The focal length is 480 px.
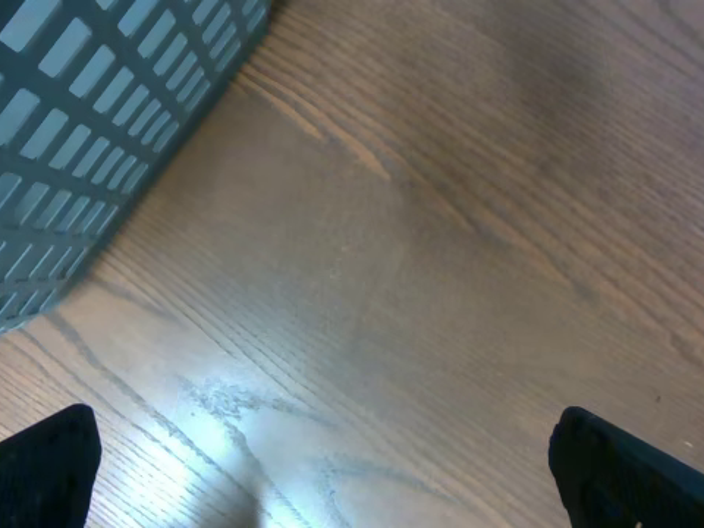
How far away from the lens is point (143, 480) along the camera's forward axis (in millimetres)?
360

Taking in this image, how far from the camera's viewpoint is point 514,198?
376mm

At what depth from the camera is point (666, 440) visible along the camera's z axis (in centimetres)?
36.8

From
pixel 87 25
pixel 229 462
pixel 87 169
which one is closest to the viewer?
pixel 87 25

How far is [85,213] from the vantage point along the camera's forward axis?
0.950ft

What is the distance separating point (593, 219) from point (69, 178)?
0.36 metres

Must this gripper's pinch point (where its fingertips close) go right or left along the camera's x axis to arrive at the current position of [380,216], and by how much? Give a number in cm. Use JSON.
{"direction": "right", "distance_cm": 2.9}

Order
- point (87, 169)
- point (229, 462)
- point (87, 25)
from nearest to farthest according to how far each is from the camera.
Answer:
point (87, 25) → point (87, 169) → point (229, 462)

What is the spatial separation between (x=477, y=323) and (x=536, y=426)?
8.8 cm

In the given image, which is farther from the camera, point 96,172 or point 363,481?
point 363,481

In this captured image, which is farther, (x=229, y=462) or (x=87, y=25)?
(x=229, y=462)

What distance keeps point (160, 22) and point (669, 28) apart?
15.01 inches

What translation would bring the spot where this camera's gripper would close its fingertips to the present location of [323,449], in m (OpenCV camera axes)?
(-0.015, 0.108, 0.269)

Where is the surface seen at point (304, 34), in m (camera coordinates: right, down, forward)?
(-0.039, -0.185, 0.380)

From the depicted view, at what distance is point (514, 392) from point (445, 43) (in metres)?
0.28

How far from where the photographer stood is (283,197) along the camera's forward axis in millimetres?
373

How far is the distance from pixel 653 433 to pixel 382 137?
304 mm

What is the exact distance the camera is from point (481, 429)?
367 mm

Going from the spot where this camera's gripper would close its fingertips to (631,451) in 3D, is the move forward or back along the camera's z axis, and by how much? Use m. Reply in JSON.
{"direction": "back", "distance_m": 0.018}

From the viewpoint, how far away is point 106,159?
0.876 ft

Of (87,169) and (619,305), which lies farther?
(619,305)

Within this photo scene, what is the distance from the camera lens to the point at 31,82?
0.590ft

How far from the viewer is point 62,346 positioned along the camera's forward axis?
1.193ft

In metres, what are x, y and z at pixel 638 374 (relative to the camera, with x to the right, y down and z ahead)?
(0.215, 0.083, 0.370)

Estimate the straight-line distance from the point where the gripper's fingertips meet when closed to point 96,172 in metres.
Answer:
0.24

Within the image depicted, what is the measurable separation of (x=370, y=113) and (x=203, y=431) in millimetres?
281

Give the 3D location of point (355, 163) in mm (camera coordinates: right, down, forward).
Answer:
(2, -79, 375)
